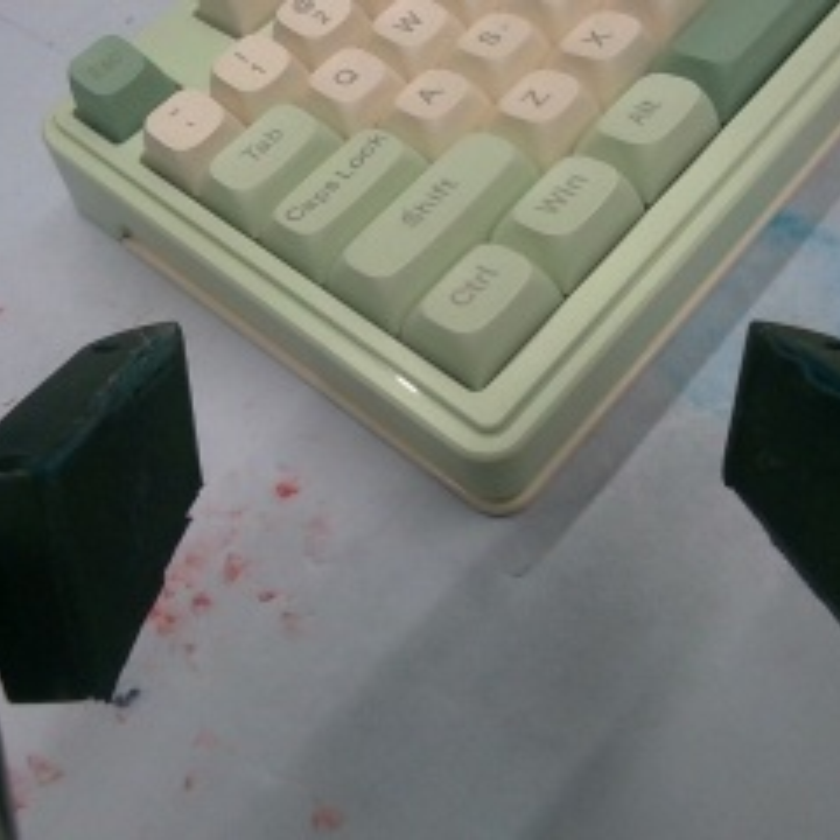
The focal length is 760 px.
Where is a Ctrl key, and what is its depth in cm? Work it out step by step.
Position in the image: (488, 306)
Edges: (439, 362), (525, 261)
Size in the image = √((525 − 439)² + (362 − 261)²) = 133 px
True size ≈ 2.2 cm
Depth = focal length × true size / size in the image = 760 × 2.2 / 133 = 12.6 cm
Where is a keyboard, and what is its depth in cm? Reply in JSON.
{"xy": [453, 187], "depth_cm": 13.5}
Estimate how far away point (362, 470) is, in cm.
14.6
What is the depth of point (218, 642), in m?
0.136
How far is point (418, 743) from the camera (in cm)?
12.0
